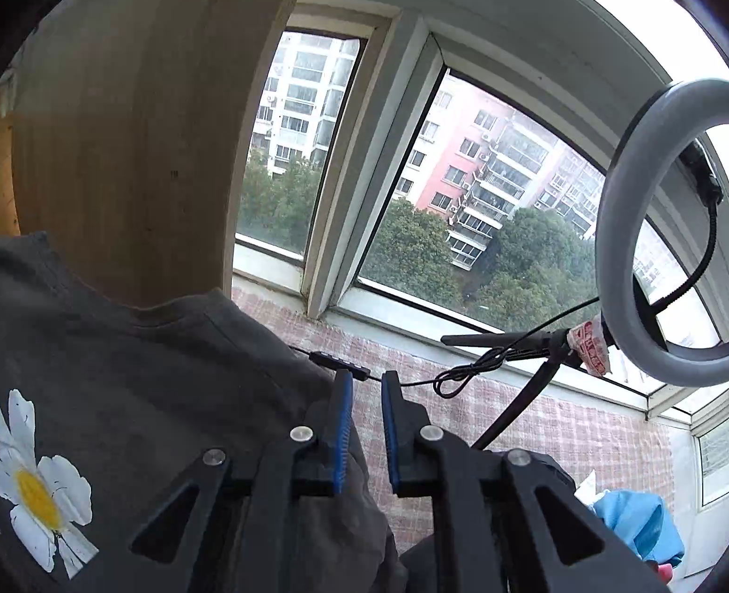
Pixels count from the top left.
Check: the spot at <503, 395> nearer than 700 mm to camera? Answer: Yes
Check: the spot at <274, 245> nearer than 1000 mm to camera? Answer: Yes
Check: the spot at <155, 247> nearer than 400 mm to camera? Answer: Yes
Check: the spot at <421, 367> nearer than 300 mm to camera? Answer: No
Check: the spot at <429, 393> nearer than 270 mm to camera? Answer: No
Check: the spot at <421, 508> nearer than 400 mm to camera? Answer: Yes
